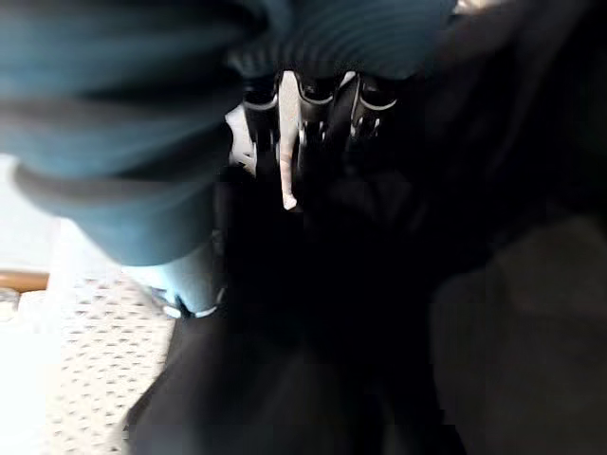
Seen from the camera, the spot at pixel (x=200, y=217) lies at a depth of 72 millimetres.
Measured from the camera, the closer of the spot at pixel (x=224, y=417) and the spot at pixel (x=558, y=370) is the spot at pixel (x=224, y=417).
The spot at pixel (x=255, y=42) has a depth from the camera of 53 millimetres.
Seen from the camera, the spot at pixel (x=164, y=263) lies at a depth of 76 millimetres.
